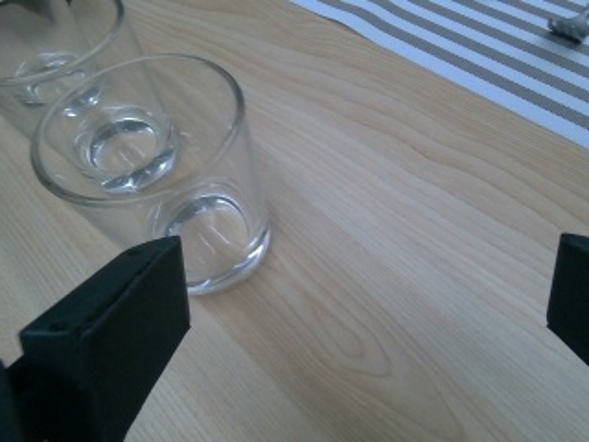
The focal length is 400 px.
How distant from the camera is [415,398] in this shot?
16.1 cm

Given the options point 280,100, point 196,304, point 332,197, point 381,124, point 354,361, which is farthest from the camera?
point 280,100

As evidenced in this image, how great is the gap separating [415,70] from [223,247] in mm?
182

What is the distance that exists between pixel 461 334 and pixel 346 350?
0.05 metres

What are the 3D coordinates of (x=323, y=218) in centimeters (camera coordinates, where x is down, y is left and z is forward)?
(-0.1, -1.6, 21.3)

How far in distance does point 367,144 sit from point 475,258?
9.3cm

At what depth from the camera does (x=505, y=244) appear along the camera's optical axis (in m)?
0.19

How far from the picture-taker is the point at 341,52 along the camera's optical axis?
28.8 centimetres

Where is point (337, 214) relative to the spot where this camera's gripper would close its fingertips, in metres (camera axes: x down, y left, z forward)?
(-0.010, -0.004, 0.102)

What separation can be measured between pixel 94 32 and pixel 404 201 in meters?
0.28

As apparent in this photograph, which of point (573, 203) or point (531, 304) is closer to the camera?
point (531, 304)

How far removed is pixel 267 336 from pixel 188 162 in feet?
0.39

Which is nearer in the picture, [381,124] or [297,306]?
[297,306]

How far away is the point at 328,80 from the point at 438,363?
194mm

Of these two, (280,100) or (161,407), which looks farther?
(280,100)

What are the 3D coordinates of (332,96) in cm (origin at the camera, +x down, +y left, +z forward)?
(-8.2, -2.5, 26.4)

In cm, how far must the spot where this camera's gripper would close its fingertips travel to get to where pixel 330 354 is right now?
8.3

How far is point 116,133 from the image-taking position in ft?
0.82

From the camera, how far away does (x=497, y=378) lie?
16.0 centimetres

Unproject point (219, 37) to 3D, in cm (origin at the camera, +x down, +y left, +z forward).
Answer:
(-14.1, 5.7, 31.4)

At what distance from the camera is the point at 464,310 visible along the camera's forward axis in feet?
0.58

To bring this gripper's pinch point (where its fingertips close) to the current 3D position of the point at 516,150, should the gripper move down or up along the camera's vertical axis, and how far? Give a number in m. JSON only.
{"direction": "up", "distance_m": 0.048}

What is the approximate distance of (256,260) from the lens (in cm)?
20.2

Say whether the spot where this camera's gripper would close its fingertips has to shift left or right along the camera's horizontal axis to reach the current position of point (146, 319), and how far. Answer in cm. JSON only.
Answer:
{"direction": "left", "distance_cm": 4.6}

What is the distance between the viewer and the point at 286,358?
0.18 m

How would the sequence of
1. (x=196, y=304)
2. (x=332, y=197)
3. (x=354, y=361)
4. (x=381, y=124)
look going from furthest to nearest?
(x=381, y=124), (x=332, y=197), (x=196, y=304), (x=354, y=361)

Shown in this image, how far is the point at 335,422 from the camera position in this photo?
0.526 ft
